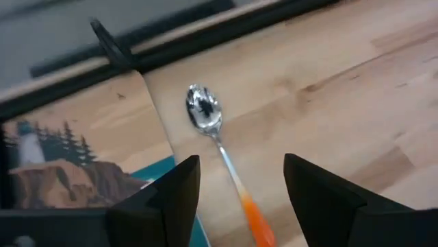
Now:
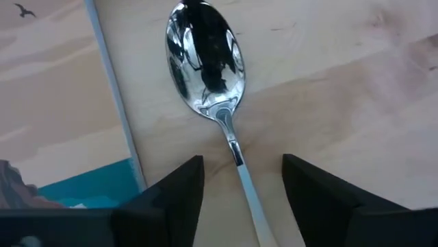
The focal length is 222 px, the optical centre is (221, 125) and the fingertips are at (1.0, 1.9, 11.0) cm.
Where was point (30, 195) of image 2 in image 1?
[127, 177]
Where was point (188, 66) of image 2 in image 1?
[196, 111]
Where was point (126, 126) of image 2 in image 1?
[168, 142]
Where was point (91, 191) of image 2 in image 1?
[155, 172]
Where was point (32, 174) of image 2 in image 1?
[127, 167]
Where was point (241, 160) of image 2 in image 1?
[225, 154]
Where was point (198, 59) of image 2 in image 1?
[200, 107]
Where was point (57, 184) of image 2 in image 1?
[139, 170]
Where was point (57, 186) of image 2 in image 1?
[139, 171]
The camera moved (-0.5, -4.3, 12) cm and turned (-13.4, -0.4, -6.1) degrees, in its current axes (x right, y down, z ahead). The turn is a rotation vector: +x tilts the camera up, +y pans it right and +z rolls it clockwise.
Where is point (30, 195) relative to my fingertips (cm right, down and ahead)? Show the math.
Match in image 1: (127, 177)
Lens distortion: small
Without the rotation = (127, 177) rotated by (13.4, 0.4, 6.1) degrees = (129, 114)
Parallax in x = 129 − 30 = 99 px
Pixels from centre = 129 − 221 = -92 px
Depth = (focal length × move right − pixels from centre × move ahead) ÷ parallax = (222 × (-0.5) − (-92) × 12) ÷ 99 = (-111 − (-1104)) ÷ 99 = 993 ÷ 99 = 10.0 cm
Right of the camera = (x − centre x) × depth ÷ focal length = (30 − 221) × 10.0 ÷ 222 = -8.6 cm
Down from the camera = (y − centre y) × depth ÷ focal length = (195 − 125) × 10.0 ÷ 222 = 3.2 cm
Offset = (right, down, depth) − fingertips = (-8.6, 3.2, 10.0) − (1.0, 1.9, 11.0) = (-9.6, 1.3, -1.0) cm
Would the fingertips close on that exact spot? no
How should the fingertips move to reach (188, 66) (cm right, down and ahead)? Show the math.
Match in image 1: (196, 111)
Lens distortion: small
Without the rotation = (196, 111) rotated by (13.4, 0.4, 6.1) degrees = (201, 55)
Parallax in x = 201 − 188 = 13 px
Pixels from centre = 201 − 221 = -20 px
Depth = (focal length × move right − pixels from centre × move ahead) ÷ parallax = (222 × (-0.5) − (-20) × 12) ÷ 13 = (-111 − (-240)) ÷ 13 = 129 ÷ 13 = 9.9 cm
Right of the camera = (x − centre x) × depth ÷ focal length = (188 − 221) × 9.9 ÷ 222 = -1.5 cm
Down from the camera = (y − centre y) × depth ÷ focal length = (66 − 125) × 9.9 ÷ 222 = -2.6 cm
Offset = (right, down, depth) − fingertips = (-1.5, -2.6, 9.9) − (1.0, 1.9, 11.0) = (-2.5, -4.5, -1.1) cm
Would the fingertips close on that exact spot? no
